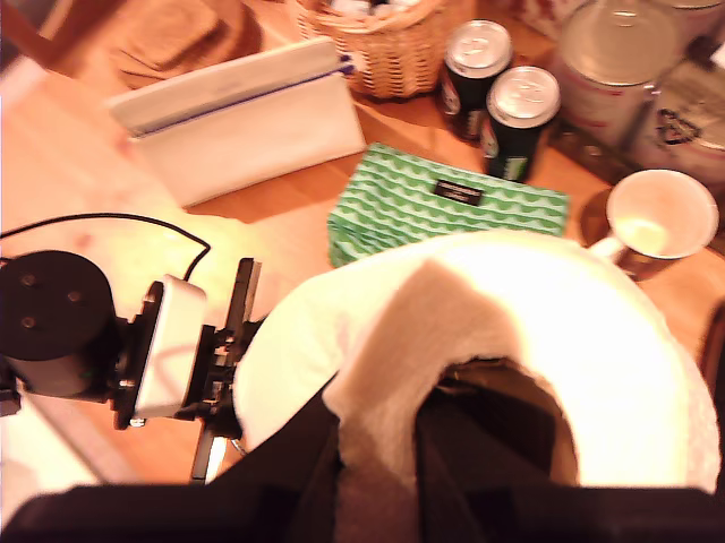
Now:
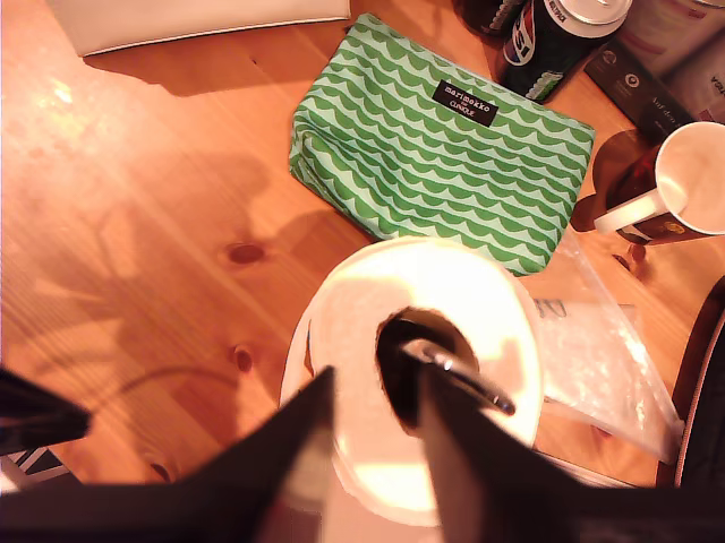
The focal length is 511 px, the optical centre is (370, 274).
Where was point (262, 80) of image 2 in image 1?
[305, 203]
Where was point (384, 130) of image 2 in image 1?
[395, 221]
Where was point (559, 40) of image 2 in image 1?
[508, 133]
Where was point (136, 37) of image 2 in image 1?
[217, 190]
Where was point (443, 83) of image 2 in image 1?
[438, 180]
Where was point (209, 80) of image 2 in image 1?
[267, 209]
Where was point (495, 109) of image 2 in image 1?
[481, 192]
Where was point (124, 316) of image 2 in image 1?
hidden
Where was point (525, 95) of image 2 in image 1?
[504, 178]
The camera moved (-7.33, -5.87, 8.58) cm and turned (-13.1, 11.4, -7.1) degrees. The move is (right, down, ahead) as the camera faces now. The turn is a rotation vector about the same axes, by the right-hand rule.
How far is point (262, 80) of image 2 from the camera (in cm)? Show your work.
Same point in image 1: (305, 203)
Lens distortion: small
Without the rotation = (305, 203) rotated by (13.1, -11.4, 7.1) degrees = (208, 56)
Disparity in x = 208 - 262 = -54 px
Pixels from centre = 208 - 370 = -162 px
Depth = (focal length * move right - pixels from centre * move ahead) / disparity = (511 * (-7.33) - (-162) * 8.58) / (-54) = (-3745.63 - (-1389.96)) / (-54) = -2355.67 / (-54) = 43.6 cm
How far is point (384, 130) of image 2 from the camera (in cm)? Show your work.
Same point in image 1: (395, 221)
Lens distortion: small
Without the rotation = (395, 221) rotated by (13.1, -11.4, 7.1) degrees = (306, 94)
Disparity in x = 306 - 384 = -78 px
Pixels from centre = 306 - 370 = -64 px
Depth = (focal length * move right - pixels from centre * move ahead) / disparity = (511 * (-7.33) - (-64) * 8.58) / (-78) = (-3745.63 - (-549.12)) / (-78) = -3196.51 / (-78) = 41.0 cm
